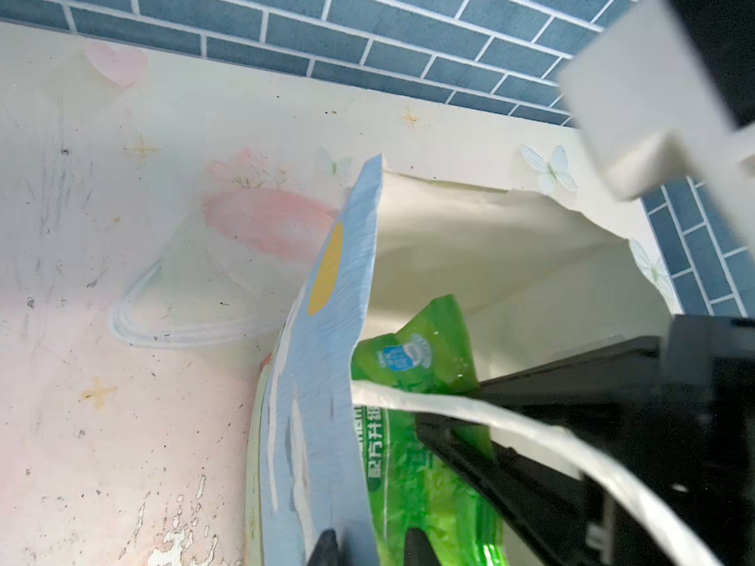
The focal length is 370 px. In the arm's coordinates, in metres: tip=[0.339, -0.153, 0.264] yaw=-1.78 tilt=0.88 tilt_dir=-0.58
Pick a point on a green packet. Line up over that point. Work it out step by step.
Green packet: at (466, 552)
Spot straight below the gripper: (251, 484)
Offset right in the picture ≈ 0.040 m
Offset up in the picture ≈ -0.009 m
Picture right, in the arm's axes = (cos(yaw), sin(yaw)) = (cos(-1.78), sin(-1.78)) = (-0.208, -0.978)
Picture up, in the arm's axes = (-sin(yaw), cos(yaw)) = (0.978, -0.208)
Move = offset right · picture right + offset up · picture up = 0.040 · (-0.208, -0.978) + (-0.009) · (0.978, -0.208) = (-0.017, -0.037) m
Goal = tip + move = (0.339, -0.153) + (-0.017, -0.037) = (0.322, -0.190) m
Distance to move = √((-0.017)² + (-0.037)²) = 0.041 m
Already lined up (within 0.02 m)? 0.041 ≥ 0.02, so no
